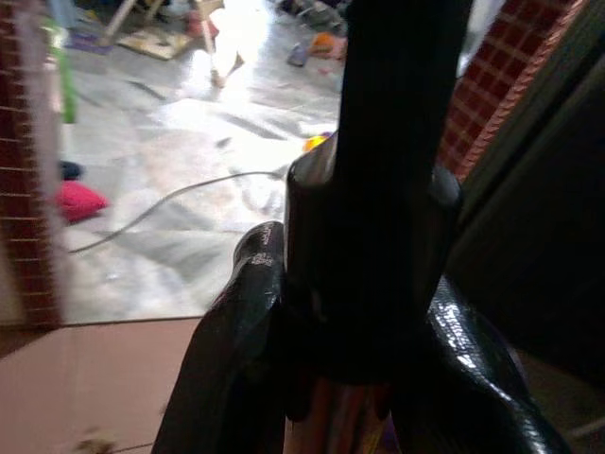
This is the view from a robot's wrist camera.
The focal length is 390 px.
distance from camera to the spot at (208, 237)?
About 119.2 cm
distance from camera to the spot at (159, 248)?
About 109.9 cm
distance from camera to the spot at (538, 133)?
About 92.8 cm
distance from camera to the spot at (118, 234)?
About 108.9 cm
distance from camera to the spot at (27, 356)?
About 80.2 cm
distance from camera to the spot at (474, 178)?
About 99.6 cm
